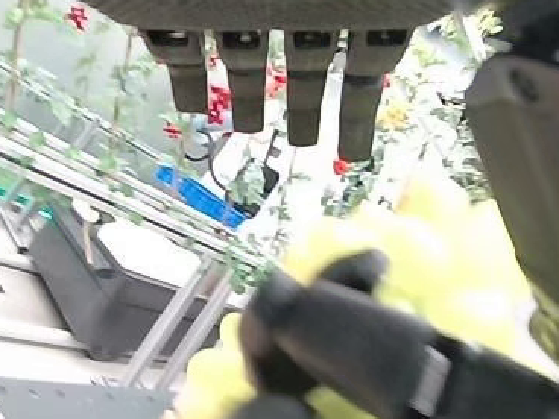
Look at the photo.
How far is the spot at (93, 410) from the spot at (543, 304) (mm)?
751

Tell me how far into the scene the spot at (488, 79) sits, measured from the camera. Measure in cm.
6.9

